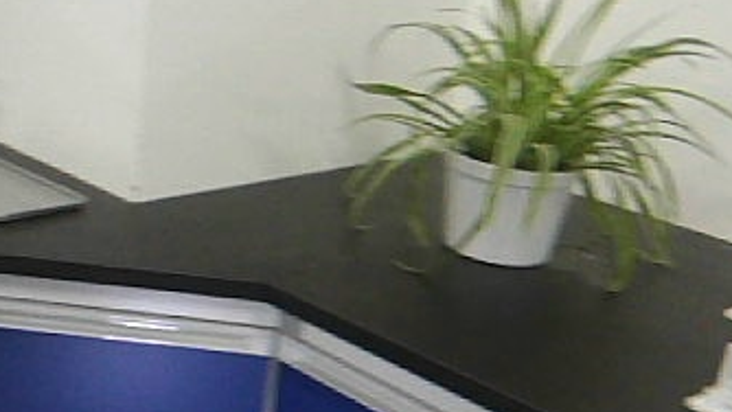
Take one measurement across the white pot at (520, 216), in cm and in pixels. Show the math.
Physical span ≈ 14.9 cm
Edge pixels: (446, 203), (562, 224)
Apparent span = √((562 − 446)² + (224 − 203)²) = 118 px
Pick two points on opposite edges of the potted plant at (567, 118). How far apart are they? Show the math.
Physical span ≈ 49.4 cm
Edge pixels: (398, 83), (709, 148)
Apparent span = √((709 − 398)² + (148 − 83)²) = 318 px
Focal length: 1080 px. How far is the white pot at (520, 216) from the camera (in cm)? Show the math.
Depth = focal length × physical span / apparent span = 1080 × 14.9 / 118 = 136.4 cm
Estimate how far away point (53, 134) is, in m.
1.518
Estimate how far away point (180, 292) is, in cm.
125.1
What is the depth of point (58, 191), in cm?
140.9
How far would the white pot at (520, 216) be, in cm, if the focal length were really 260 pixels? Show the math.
Depth = focal length × physical span / apparent span = 260 × 14.9 / 118 = 32.8 cm
